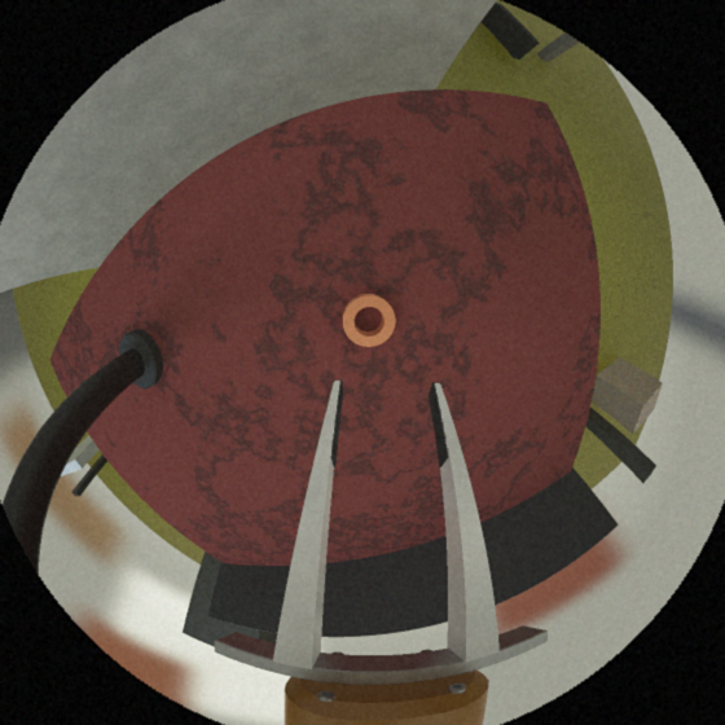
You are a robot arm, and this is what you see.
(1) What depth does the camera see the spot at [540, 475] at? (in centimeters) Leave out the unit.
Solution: 43.3
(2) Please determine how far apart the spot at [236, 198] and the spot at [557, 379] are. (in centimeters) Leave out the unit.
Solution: 53.8
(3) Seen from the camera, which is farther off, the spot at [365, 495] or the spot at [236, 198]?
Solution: spot at [365, 495]
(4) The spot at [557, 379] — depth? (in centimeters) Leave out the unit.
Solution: 32.2
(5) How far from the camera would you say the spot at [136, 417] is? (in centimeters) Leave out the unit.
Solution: 29.8
